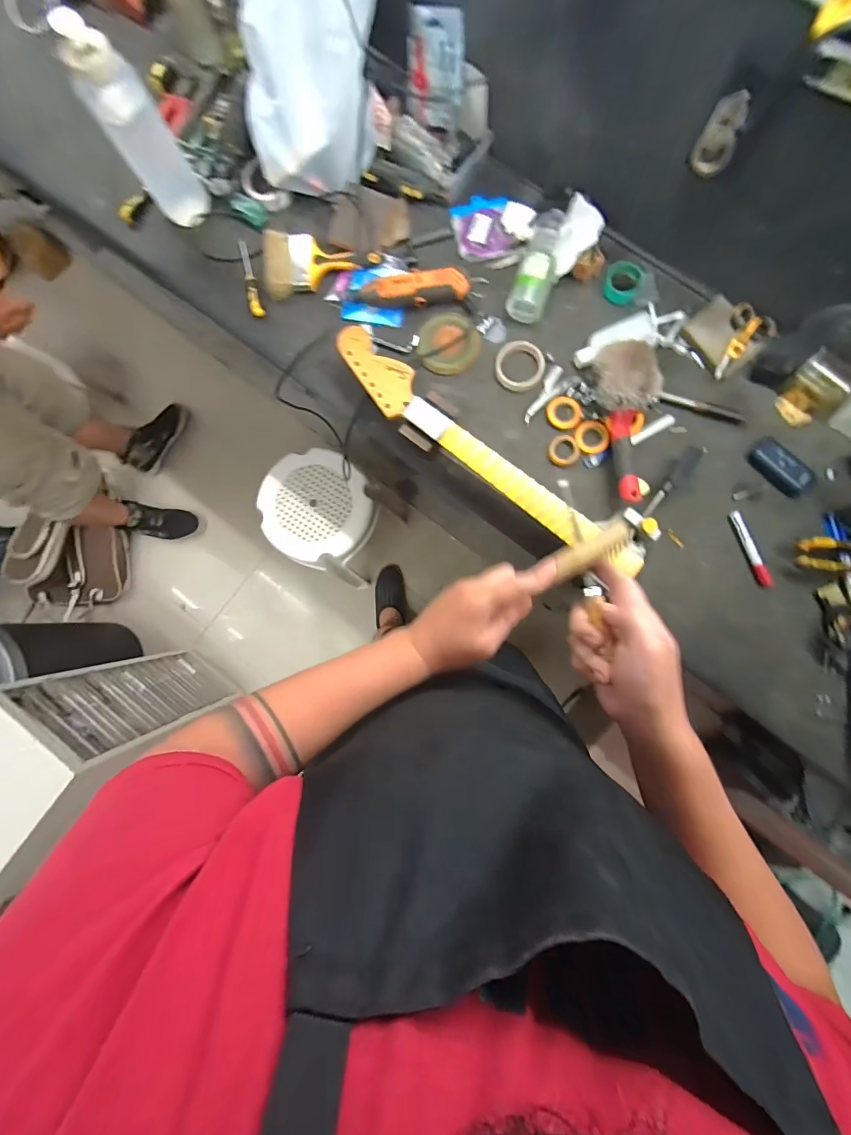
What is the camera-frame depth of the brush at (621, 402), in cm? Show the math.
Opposite edges: (623, 340), (638, 502)
Real span across the line of sight ≈ 27.7 cm
Apparent span = √((638 - 623)² + (502 - 340)²) = 163 px
Focal length ≈ 400 px
Distance = focal length · real span / apparent span = 400 · 27.7 / 163 = 68.0 cm
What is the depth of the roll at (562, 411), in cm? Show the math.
Opposite edges: (544, 413), (583, 413)
Real span across the line of sight ≈ 7.2 cm
Apparent span = 583 - 544 = 39 px
Distance = focal length · real span / apparent span = 400 · 7.2 / 39 = 73.8 cm
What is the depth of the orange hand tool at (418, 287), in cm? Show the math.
Opposite edges: (353, 294), (471, 284)
Real span across the line of sight ≈ 22.1 cm
Apparent span = √((471 - 353)² + (294 - 284)²) = 118 px
Distance = focal length · real span / apparent span = 400 · 22.1 / 118 = 74.9 cm
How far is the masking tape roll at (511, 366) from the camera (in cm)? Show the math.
Opposite edges: (519, 340), (519, 393)
Real span across the line of sight ≈ 9.9 cm
Apparent span = 393 - 340 = 53 px
Distance = focal length · real span / apparent span = 400 · 9.9 / 53 = 74.7 cm
